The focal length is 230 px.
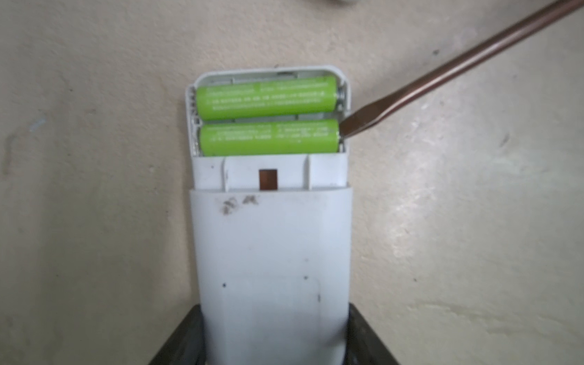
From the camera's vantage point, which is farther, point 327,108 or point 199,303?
point 199,303

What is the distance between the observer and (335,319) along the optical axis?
80mm

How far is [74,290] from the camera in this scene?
93 mm

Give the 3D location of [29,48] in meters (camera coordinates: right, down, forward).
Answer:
(-0.096, -0.046, 0.077)

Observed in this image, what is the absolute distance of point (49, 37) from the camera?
3.01 inches

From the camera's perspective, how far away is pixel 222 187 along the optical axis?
2.92 inches

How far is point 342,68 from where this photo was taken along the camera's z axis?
0.08 m

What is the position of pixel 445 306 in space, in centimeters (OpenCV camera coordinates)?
(6.0, 4.6, 9.8)

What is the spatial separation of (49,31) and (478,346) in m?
0.20

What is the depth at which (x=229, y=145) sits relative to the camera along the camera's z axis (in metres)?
0.07

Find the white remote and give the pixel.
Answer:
[272,252]

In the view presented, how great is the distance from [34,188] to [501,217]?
18.0 centimetres

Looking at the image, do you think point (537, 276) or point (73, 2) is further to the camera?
point (537, 276)

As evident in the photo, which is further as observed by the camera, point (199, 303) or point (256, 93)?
point (199, 303)

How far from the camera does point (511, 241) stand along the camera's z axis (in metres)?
0.09

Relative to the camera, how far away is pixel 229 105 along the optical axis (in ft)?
0.23

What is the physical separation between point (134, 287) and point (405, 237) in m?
0.11

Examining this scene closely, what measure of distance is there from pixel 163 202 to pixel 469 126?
11.4 centimetres
